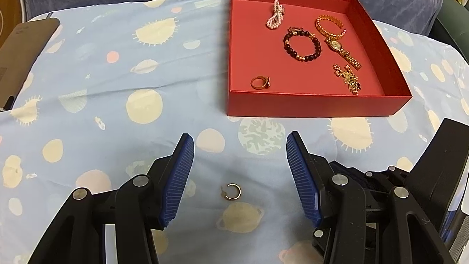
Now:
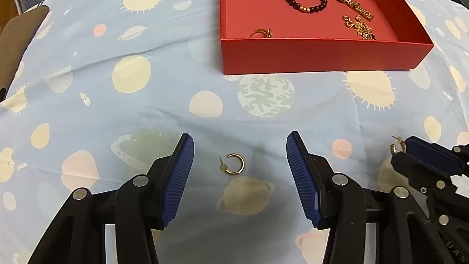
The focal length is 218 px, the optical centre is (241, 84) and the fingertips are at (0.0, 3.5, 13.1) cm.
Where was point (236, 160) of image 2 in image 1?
[234, 189]
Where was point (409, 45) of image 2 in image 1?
[389, 97]
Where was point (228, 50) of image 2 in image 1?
[233, 98]
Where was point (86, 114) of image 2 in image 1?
[100, 137]
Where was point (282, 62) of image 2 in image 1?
[277, 109]
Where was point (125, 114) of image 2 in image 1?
[138, 143]
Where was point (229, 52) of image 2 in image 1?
[234, 99]
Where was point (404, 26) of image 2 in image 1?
[388, 77]
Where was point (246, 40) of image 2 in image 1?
[250, 93]
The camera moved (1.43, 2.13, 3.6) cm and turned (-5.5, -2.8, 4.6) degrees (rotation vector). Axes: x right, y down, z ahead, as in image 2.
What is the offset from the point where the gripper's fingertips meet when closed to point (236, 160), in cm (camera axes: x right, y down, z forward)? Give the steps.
In image 1: (234, 189)
Lens distortion: small
Without the rotation = (234, 189) rotated by (5.5, 2.8, -4.6) degrees = (252, 164)
Parallax in x = 252 - 236 = 16 px
Pixels from centre = 252 - 241 = 11 px
Depth = (focal length * move right - pixels from centre * move ahead) / parallax = (218 * 1.43 - 11 * 3.6) / 16 = (311.74 - 39.6) / 16 = 272.14 / 16 = 17.0 cm
Right of the camera ≈ -0.4 cm
Down from the camera ≈ 6.2 cm
Offset = (right, down, depth) - fingertips = (-0.4, 6.2, 17.0) - (0.0, 3.5, 13.1) = (-0.4, 2.7, 3.9) cm
Between the fingers? no
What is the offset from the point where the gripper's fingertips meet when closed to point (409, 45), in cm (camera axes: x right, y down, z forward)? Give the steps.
In image 1: (389, 97)
Lens distortion: too large to triangulate
Depth by eye ≈ 17.3 cm
Right of the camera ≈ 17.5 cm
Down from the camera ≈ -4.1 cm
Offset = (right, down, depth) - fingertips = (17.5, -4.1, 17.3) - (0.0, 3.5, 13.1) = (17.5, -7.6, 4.2) cm
Between the fingers? no
